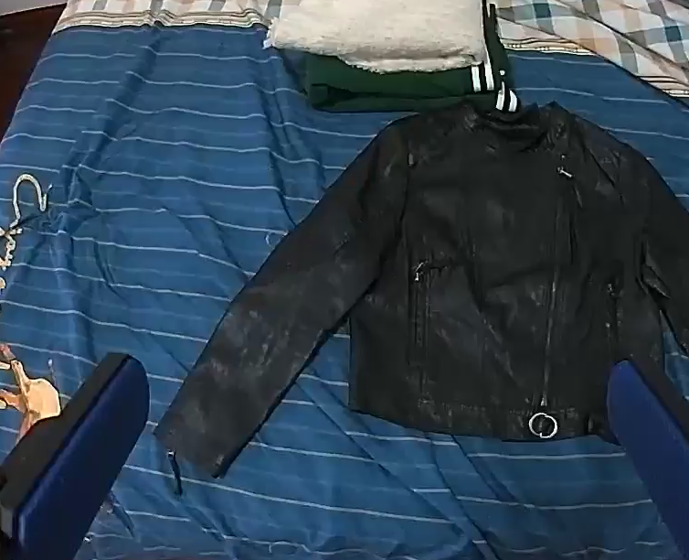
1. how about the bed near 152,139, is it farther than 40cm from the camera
yes
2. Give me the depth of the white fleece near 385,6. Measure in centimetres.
78.7cm
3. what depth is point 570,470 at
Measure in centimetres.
62.9cm
